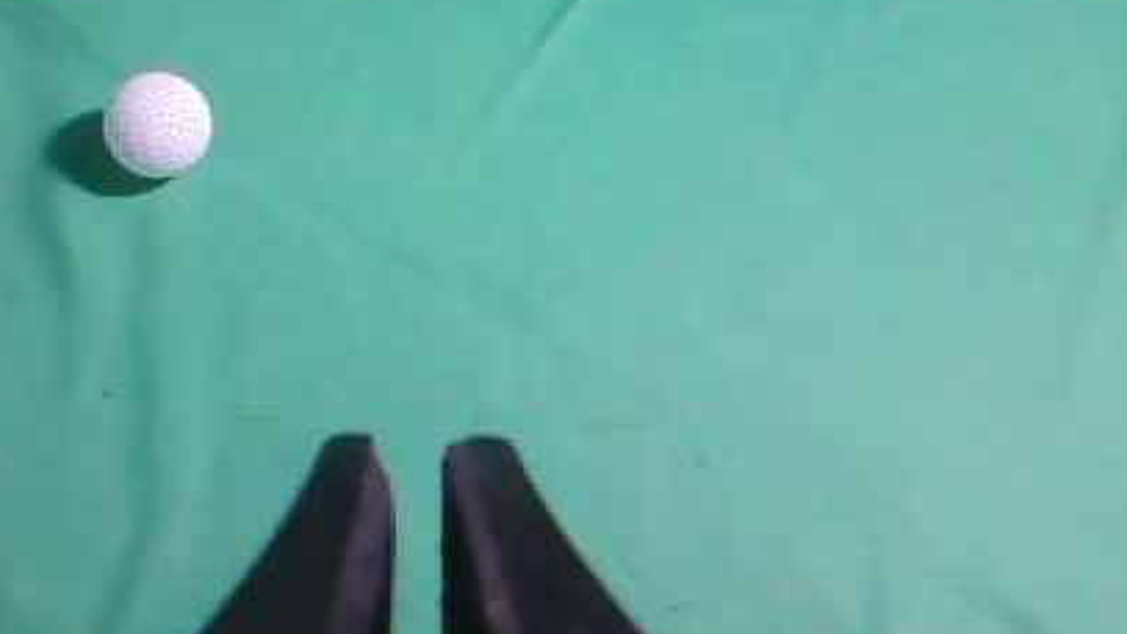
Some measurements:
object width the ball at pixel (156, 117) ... 1.6 inches.
